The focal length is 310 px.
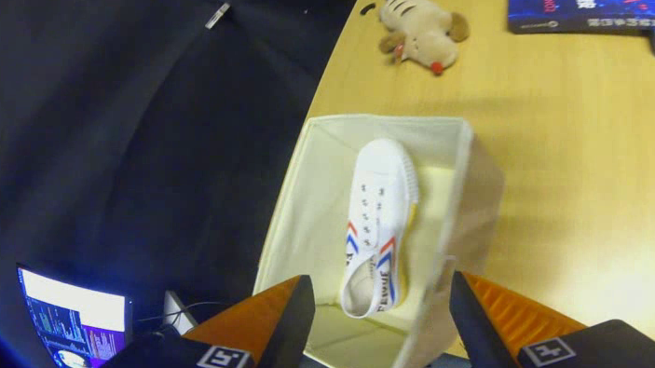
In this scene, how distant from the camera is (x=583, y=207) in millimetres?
260

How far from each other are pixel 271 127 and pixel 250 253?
51.9cm

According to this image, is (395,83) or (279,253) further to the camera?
(395,83)

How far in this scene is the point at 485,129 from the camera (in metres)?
0.375

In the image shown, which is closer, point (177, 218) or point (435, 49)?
point (435, 49)

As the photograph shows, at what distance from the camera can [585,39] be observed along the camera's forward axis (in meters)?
0.280

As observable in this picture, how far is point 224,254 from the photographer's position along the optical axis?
100.1 cm

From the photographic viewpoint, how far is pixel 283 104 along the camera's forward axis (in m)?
1.038

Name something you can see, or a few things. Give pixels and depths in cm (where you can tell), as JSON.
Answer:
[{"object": "cream fabric storage box", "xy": [323, 208], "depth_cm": 38.9}, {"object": "lit screen", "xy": [73, 331]}, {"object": "plush toy", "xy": [421, 36], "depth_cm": 42.1}, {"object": "wooden table", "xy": [598, 148], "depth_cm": 25.7}]

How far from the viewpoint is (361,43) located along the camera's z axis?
0.620m

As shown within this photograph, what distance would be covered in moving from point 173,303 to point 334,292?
75.9 cm

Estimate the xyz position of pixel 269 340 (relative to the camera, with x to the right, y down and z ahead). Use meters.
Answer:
(-0.023, 0.064, 0.095)

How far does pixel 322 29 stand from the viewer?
958 mm

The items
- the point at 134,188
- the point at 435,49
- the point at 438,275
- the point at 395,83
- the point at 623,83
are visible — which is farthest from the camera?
the point at 134,188

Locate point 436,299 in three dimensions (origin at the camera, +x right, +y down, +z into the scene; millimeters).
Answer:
(80, 105, 212)

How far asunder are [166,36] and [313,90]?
23.03 inches

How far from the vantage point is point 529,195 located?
31.3cm

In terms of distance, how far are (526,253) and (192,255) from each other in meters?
0.952
